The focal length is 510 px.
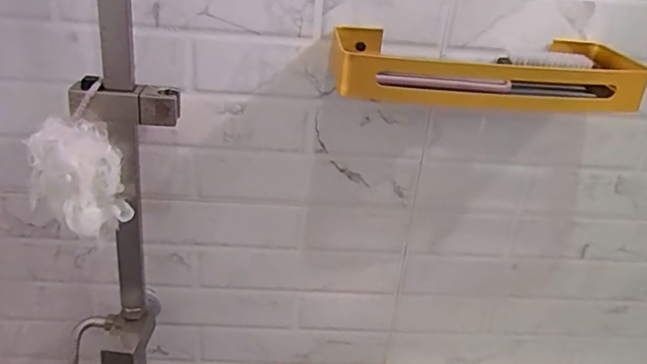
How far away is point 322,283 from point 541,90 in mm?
407

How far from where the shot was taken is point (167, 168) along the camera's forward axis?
2.171ft

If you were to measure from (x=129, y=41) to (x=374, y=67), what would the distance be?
0.865ft

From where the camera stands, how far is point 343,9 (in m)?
0.580

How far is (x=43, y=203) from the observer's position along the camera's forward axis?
65.8 centimetres

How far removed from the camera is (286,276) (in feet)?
2.498

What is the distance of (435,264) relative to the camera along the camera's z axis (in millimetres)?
750

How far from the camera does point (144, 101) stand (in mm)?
560

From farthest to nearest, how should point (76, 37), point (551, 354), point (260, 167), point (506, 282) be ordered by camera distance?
point (551, 354) > point (506, 282) > point (260, 167) > point (76, 37)

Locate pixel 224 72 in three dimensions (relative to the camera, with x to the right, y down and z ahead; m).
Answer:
(-0.118, -0.131, 0.607)

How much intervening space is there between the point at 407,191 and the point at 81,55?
43.9 centimetres

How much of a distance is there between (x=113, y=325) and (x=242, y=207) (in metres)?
0.231

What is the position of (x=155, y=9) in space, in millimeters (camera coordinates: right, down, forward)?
(-187, -193, 563)

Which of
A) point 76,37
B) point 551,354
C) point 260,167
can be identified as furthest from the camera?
point 551,354

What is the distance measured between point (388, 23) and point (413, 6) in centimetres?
3.4

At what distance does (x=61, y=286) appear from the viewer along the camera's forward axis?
0.741m

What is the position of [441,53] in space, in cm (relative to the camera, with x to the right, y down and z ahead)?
(14.1, -15.4, 61.0)

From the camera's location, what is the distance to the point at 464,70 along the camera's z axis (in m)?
0.540

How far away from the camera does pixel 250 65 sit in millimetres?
604

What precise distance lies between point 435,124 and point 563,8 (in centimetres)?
19.8

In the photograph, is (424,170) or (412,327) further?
(412,327)

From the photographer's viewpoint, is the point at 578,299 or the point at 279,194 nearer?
the point at 279,194

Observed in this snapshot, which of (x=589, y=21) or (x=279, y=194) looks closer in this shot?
(x=589, y=21)
